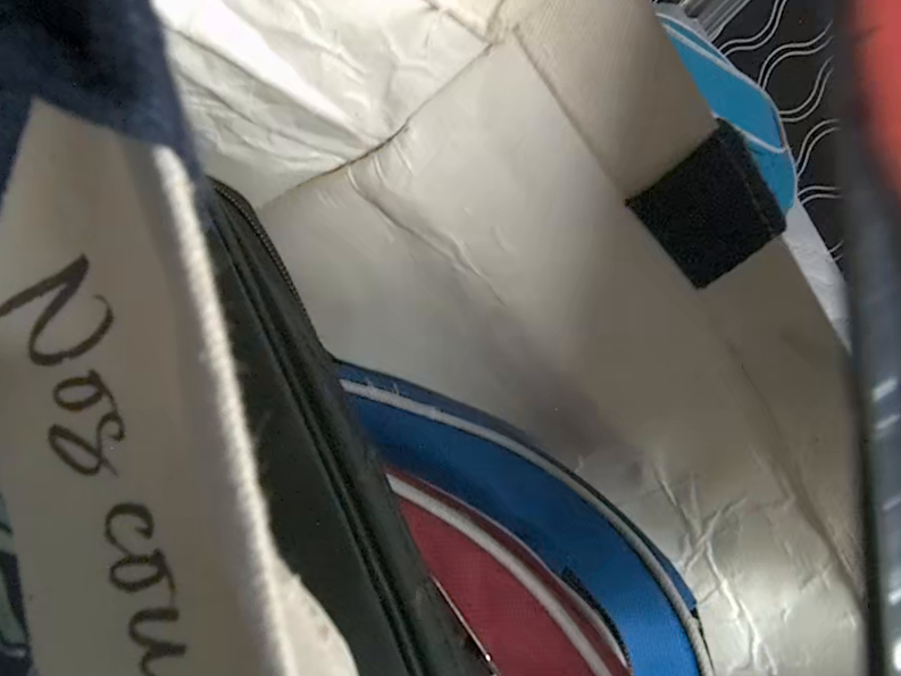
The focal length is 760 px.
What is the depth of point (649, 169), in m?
0.20
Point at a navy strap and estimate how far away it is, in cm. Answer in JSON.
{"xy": [709, 207], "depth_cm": 19.5}
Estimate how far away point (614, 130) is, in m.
0.19
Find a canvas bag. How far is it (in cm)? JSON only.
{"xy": [428, 74], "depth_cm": 19.4}
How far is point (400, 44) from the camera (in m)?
0.18
